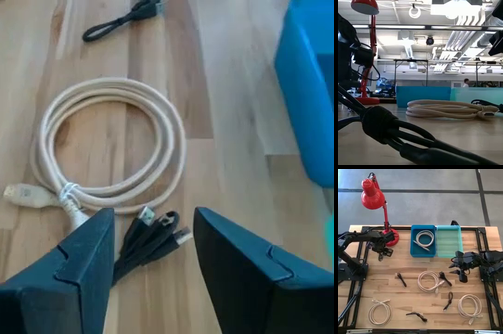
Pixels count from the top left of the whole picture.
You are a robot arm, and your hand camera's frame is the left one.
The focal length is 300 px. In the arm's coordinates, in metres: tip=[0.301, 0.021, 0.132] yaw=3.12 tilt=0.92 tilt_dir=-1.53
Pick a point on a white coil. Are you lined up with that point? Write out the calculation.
White coil: at (110, 143)
Spot straight below the gripper: (158, 289)
Offset right in the image ≈ -0.041 m
Offset up in the image ≈ 0.136 m
Image right, in the arm's axes = (cos(yaw), sin(yaw)) = (cos(3.12), sin(3.12)) = (-1.000, 0.022)
Image up, in the arm's axes = (-sin(yaw), cos(yaw)) = (-0.022, -1.000)
Move = offset right × image right + offset up × image up = -0.041 × (-1.000, 0.022) + 0.136 × (-0.022, -1.000) = (0.038, -0.137) m
Target = tip + move = (0.301, 0.021) + (0.038, -0.137) = (0.339, -0.116) m
Length of the move = √(0.038² + (-0.137)²) = 0.142 m
Lined up (within 0.02 m)? 0.142 ≥ 0.02, so no
